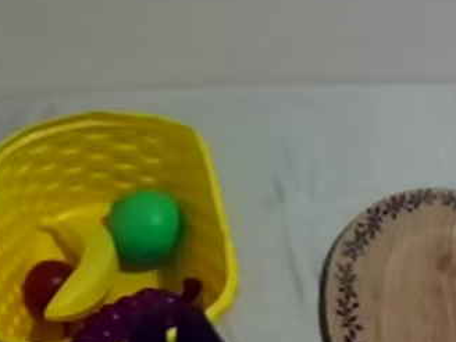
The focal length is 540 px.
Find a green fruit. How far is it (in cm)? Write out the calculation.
Location: (145, 225)
Endpoints: (145, 189), (145, 270)
Size in pixels = 270 − 189 = 81 px
True size ≈ 7.0 cm
Depth = focal length × true size ÷ size in pixels = 540 × 7.0 ÷ 81 = 46.7 cm
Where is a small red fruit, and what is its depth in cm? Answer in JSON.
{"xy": [42, 284], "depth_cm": 42.6}
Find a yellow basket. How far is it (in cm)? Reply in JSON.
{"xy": [4, 289], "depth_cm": 40.2}
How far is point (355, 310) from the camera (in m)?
0.440
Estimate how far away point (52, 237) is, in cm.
49.7
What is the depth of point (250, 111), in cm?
63.1
